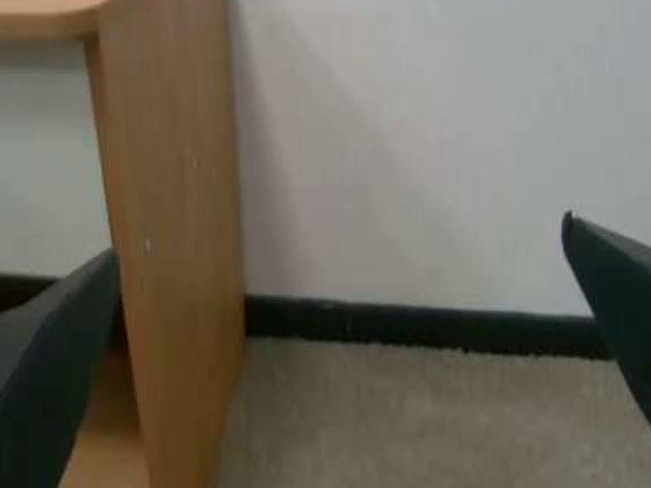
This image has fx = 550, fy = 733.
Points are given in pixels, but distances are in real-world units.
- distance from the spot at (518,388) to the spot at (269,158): 40.6 cm.
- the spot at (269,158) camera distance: 72.2 cm.
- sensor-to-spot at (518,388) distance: 75.8 cm.
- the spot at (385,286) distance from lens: 78.4 cm.
